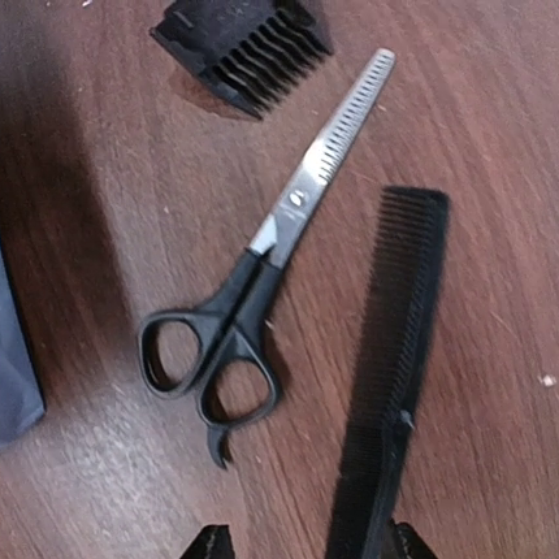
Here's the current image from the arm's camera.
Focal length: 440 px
Input: Suppose the robot spins its wrist half a turn around the camera's viewing axis. Would the black comb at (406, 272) then appear left or right of the scissors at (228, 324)?
Output: left
Input: If a zoomed-in crop is centered on the black comb and I want it on the scissors instead, which way do I slide the crop, right or left?
Output: left
